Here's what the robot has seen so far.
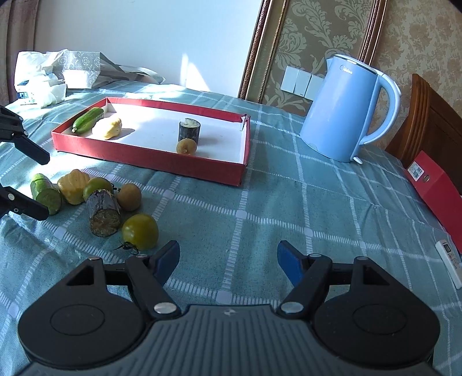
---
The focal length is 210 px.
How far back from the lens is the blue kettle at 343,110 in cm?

39.3

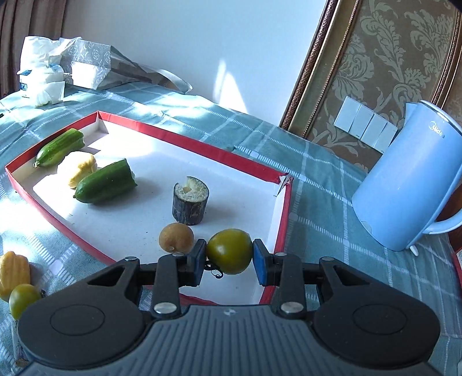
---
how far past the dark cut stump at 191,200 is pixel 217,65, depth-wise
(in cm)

41.1

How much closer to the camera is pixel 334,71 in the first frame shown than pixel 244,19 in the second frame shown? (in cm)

10.6

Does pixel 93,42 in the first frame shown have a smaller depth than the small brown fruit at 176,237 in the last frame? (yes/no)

No.

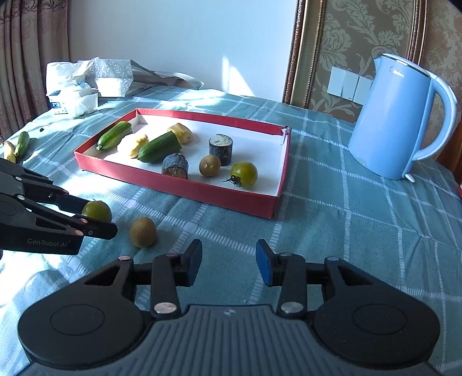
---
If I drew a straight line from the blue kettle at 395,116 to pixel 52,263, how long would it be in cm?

55.7

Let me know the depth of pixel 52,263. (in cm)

17.3

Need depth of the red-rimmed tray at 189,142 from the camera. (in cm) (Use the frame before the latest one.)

28.5

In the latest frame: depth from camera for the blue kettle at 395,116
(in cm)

28.7

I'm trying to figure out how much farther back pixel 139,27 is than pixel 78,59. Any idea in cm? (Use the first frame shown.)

18.1

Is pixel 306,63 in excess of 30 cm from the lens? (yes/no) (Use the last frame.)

Yes.

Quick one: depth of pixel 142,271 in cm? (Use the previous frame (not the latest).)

8.2

